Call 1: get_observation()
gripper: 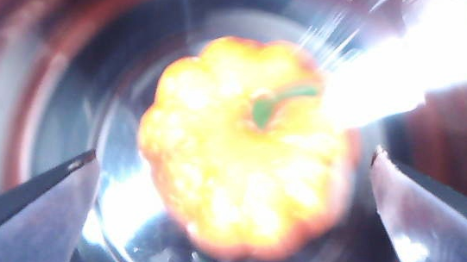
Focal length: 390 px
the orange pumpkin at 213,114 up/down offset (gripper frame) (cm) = up: 1.6
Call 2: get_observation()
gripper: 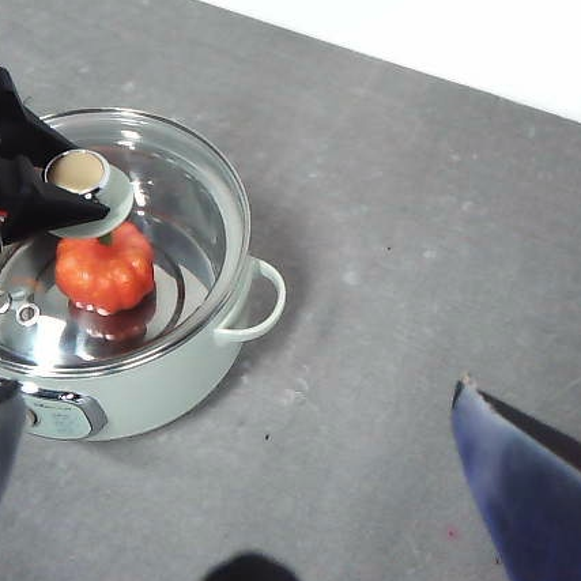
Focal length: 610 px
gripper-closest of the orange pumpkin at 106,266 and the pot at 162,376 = pot
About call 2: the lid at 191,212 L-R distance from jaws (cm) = left: 4.2
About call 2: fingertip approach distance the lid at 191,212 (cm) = 40.3
